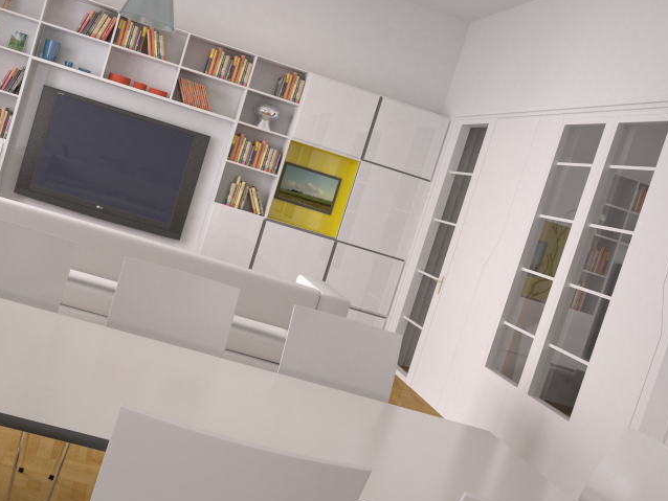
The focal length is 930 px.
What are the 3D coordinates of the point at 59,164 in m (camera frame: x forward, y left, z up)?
(8.77, 2.64, 0.83)

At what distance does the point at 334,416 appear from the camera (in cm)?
294

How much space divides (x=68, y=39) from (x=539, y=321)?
5229 mm

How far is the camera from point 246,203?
927 cm

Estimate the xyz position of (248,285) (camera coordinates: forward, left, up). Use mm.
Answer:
(5197, 480, -194)

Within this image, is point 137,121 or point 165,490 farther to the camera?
point 137,121

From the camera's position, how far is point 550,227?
666 centimetres

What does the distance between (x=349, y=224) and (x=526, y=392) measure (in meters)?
3.42

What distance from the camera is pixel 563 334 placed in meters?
6.03

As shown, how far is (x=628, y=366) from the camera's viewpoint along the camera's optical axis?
5168mm

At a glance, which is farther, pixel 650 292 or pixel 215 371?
pixel 650 292

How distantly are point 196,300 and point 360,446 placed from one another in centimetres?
120

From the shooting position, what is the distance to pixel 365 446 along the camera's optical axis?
2697 mm

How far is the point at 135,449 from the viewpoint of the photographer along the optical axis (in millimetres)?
1621

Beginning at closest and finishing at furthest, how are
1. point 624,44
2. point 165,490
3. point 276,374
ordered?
point 165,490 → point 276,374 → point 624,44

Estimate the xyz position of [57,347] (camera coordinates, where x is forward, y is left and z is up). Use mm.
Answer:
(2672, 813, -286)

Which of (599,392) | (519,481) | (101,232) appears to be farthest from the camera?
(599,392)

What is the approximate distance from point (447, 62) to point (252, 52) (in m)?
2.00

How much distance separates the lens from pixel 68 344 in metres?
2.75

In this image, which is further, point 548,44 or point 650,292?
point 548,44

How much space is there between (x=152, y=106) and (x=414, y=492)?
23.5ft

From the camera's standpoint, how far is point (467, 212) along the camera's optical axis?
8.14m

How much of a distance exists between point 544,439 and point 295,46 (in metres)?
5.02
